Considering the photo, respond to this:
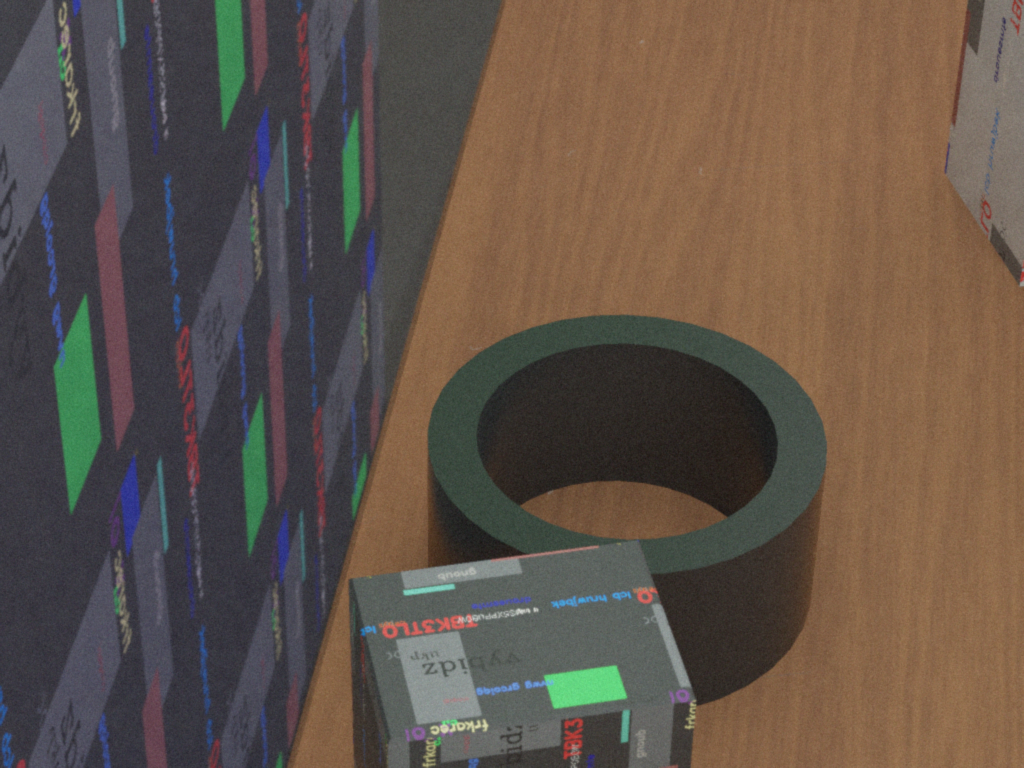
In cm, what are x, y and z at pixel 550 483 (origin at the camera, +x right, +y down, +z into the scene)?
(1.0, 2.7, 76.5)

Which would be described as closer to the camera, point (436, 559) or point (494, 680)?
point (494, 680)

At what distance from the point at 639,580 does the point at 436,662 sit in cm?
5.2

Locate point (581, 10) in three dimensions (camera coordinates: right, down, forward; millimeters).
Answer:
(24, -127, 957)

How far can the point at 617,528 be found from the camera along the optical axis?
755 mm

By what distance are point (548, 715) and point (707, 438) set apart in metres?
0.171

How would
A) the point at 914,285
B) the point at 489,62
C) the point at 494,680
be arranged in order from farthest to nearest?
1. the point at 489,62
2. the point at 914,285
3. the point at 494,680

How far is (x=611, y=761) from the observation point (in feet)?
1.986

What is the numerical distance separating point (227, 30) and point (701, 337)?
82.5cm

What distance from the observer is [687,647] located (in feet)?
2.264

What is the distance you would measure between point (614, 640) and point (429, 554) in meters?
0.122

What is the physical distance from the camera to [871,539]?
2.472ft

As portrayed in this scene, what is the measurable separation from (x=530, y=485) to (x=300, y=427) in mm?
1119

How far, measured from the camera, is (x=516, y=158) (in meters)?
0.889

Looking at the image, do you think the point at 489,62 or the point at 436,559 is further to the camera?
the point at 489,62

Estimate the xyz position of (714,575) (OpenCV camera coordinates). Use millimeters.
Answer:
(49, 46, 677)

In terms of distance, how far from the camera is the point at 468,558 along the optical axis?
69.4 cm

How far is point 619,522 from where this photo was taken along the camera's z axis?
0.757m

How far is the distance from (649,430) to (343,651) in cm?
10.5

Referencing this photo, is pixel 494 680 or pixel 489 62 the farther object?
pixel 489 62

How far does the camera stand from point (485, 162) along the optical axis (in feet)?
2.909

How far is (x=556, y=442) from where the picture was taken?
0.756 metres

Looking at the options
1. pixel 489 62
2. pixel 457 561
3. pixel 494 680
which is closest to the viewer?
pixel 494 680
